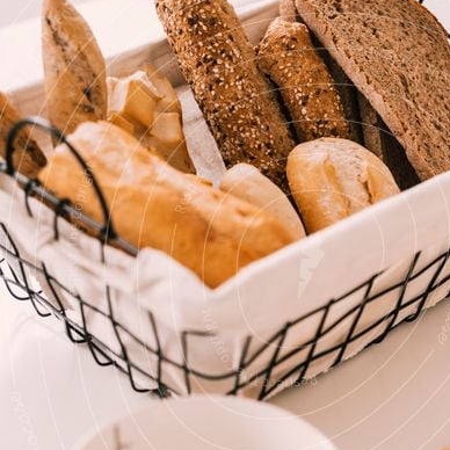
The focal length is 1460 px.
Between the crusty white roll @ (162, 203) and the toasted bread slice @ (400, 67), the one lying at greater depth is the toasted bread slice.
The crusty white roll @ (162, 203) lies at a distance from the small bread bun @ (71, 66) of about 12.8 centimetres.
